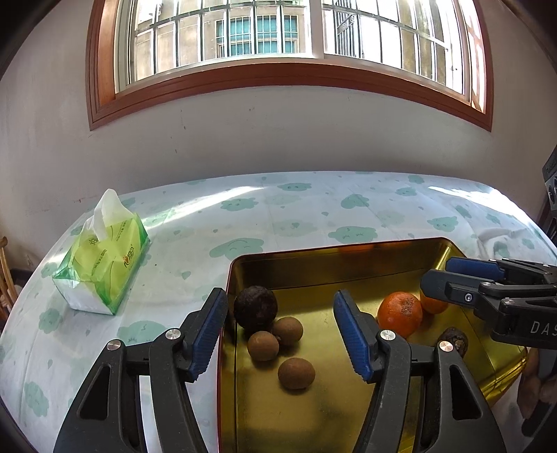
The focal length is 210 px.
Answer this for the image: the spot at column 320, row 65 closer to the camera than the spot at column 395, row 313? No
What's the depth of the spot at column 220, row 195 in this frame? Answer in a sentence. The depth is 39.7 cm.
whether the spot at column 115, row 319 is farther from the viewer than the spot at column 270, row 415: Yes
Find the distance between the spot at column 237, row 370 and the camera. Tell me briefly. 14.1 cm, roughly.
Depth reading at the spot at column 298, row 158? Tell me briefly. 58.2 cm, roughly.
